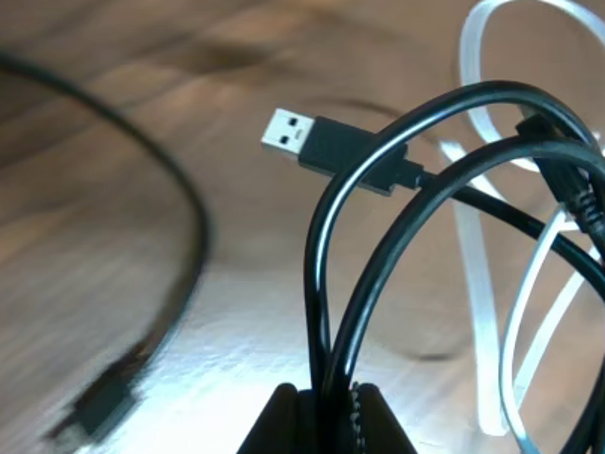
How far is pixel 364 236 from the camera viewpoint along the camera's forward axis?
220mm

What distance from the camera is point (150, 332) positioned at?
187 mm

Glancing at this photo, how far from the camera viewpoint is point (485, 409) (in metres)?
0.246

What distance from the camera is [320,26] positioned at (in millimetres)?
212

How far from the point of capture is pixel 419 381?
231 millimetres

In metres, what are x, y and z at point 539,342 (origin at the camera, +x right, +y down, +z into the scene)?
(0.131, 0.064, 0.261)

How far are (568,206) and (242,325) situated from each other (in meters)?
0.131

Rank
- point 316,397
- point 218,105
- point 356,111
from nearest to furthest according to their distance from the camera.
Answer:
point 316,397 → point 218,105 → point 356,111

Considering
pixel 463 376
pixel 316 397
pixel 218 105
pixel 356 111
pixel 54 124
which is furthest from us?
pixel 463 376

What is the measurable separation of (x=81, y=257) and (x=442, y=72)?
0.180 m

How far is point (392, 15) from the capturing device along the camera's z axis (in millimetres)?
226

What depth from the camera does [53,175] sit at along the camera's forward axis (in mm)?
175

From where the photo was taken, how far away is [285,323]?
20.7 centimetres

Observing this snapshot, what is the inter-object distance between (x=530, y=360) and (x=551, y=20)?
0.614 feet

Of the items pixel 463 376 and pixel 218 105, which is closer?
pixel 218 105

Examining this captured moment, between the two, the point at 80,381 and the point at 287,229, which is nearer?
the point at 80,381

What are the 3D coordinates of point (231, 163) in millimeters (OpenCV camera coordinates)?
(-28, -25, 198)

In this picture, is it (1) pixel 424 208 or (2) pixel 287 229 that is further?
(2) pixel 287 229

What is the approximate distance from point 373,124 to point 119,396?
0.501ft

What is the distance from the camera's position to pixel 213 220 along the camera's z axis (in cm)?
19.6

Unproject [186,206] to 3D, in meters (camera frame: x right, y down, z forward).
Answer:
(-0.044, -0.008, 0.192)

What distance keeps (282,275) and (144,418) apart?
7.6cm

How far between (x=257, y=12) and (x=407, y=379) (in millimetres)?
176
